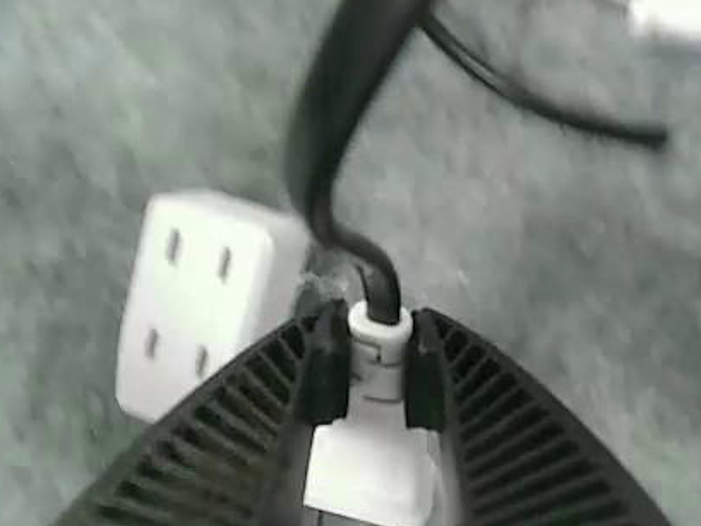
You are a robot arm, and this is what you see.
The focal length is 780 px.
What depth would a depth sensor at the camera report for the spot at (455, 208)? 18.7 centimetres
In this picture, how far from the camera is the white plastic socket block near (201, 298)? 17.1 centimetres
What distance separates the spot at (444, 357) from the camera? 11.8 centimetres
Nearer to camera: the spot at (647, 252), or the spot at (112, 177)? the spot at (647, 252)
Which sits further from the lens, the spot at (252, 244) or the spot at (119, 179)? the spot at (119, 179)
